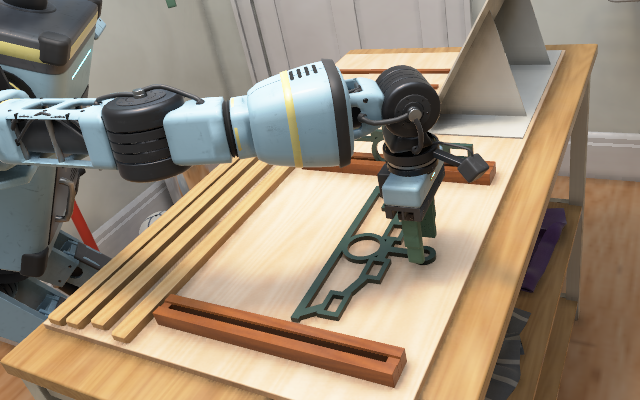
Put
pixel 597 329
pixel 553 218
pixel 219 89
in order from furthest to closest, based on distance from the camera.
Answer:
pixel 219 89
pixel 597 329
pixel 553 218

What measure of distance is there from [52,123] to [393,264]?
19.05 inches

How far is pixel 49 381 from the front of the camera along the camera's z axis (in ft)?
2.60

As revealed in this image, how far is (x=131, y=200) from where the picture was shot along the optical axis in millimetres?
2576

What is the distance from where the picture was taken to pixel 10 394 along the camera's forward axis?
2008 mm

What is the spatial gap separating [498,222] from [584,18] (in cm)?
155.3

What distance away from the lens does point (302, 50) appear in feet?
9.00

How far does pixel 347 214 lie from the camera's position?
96.1 centimetres

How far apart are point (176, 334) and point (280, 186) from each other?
0.37m

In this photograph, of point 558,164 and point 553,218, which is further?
point 553,218

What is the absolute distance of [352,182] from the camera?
1.04 metres

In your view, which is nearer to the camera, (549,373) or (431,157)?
(431,157)

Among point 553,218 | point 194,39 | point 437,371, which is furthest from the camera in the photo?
point 194,39

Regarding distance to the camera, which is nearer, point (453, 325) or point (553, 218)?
point (453, 325)

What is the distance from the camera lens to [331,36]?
2633 mm

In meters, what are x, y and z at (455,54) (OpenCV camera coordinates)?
(0.332, -0.357, 1.464)

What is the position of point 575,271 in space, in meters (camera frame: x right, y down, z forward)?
(0.730, 0.204, 1.705)

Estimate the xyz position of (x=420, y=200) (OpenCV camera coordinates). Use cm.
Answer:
(12.0, 0.1, 71.4)

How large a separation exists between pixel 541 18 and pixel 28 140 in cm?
192.8

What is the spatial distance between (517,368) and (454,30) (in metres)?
1.53

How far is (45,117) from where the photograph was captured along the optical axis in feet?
2.41

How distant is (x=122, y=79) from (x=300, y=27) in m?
0.81

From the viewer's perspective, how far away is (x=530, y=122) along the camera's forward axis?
1100mm
